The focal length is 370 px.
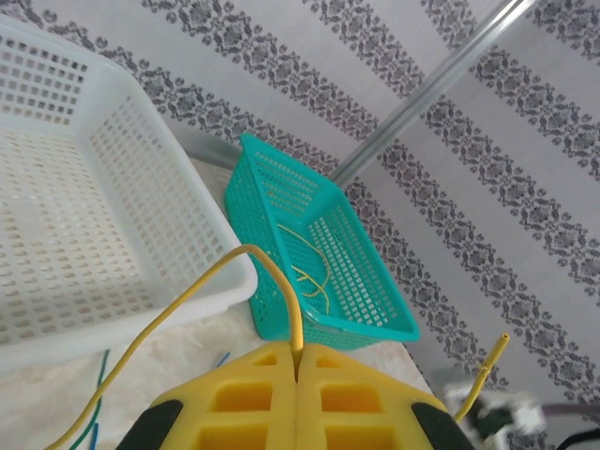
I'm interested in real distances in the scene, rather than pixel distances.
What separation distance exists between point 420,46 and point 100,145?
0.627 metres

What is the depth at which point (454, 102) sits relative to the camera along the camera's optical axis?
0.800m

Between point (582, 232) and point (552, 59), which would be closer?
point (582, 232)

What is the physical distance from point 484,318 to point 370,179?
39.8cm

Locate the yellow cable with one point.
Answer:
(185,296)

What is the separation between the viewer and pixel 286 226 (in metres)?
0.706

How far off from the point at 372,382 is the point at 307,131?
753mm

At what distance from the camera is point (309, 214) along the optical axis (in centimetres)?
74.3

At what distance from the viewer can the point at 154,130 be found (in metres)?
0.424

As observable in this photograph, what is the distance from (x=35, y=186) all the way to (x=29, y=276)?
0.367 feet

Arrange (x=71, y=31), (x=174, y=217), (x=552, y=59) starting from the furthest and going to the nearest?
(x=552, y=59)
(x=71, y=31)
(x=174, y=217)

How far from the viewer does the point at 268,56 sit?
0.606m

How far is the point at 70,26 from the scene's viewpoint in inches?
17.69

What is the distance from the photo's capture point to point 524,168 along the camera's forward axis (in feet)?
2.292

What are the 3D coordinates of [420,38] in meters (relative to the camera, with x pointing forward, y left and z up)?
(0.720, -0.250, 0.373)

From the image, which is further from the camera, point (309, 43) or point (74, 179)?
point (309, 43)

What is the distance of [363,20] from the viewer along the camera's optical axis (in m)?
0.630

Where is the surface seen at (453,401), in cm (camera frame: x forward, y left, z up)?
(25.5, -11.1, -12.1)
